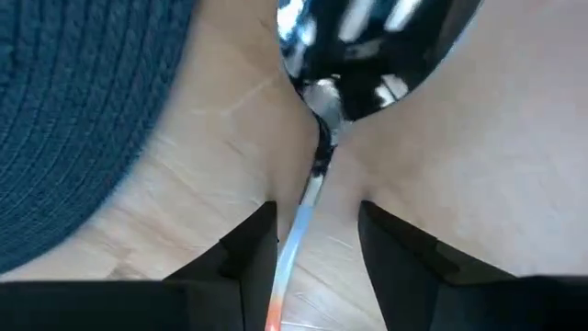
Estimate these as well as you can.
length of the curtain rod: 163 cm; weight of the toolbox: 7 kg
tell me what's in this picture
a shiny metal spoon lies on a light wood-looking surface between two black gripper fingers, with part of a dark blue woven round mat at the left.
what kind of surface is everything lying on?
it's a light, tan surface that looks like wood.
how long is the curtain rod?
the curtain rod is 163 cm long.
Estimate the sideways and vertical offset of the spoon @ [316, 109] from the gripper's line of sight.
Adjust 0.4 centimeters left and 4.1 centimeters up.
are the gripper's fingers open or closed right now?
they're open, with a gap between them.
